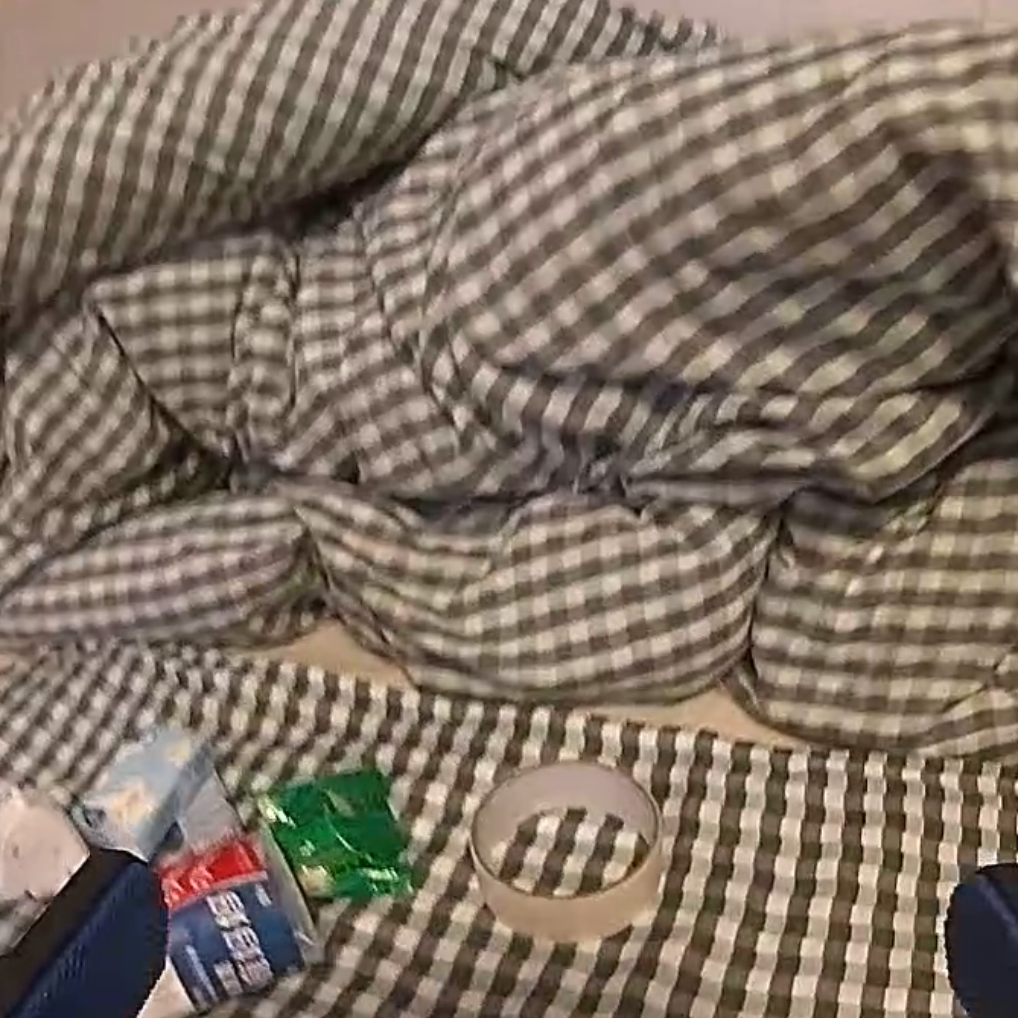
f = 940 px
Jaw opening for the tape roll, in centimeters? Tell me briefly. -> 8.5 centimetres
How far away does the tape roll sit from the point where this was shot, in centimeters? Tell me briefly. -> 43.1 centimetres, roughly.
